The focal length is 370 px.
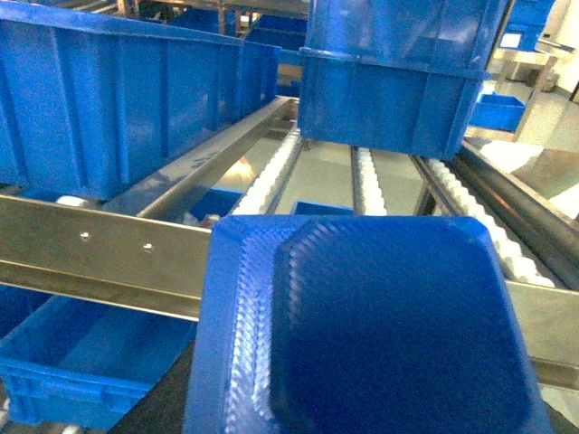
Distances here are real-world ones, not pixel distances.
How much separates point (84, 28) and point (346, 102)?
0.493m

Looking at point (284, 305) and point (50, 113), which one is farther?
point (50, 113)

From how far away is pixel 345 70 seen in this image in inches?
26.37

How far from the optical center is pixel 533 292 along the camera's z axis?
0.280 metres

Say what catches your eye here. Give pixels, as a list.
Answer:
- empty blue bin (77, 363)

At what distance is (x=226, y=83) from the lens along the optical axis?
65.8cm

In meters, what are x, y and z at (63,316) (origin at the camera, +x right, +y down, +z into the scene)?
(-0.493, 0.191, 0.766)

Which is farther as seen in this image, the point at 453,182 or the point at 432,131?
the point at 432,131

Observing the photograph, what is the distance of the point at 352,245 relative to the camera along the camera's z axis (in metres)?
0.075

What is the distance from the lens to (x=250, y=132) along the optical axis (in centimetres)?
65.4

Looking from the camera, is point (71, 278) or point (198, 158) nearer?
point (71, 278)

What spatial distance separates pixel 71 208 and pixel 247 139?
388mm

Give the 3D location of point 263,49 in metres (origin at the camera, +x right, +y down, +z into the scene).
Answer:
(-0.081, -0.414, 0.851)

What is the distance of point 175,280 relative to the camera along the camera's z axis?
0.313m

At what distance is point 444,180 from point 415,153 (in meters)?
0.120

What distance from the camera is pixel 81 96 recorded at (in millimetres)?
322

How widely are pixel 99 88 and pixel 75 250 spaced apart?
14.4 centimetres

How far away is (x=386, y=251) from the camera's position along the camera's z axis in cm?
7.4
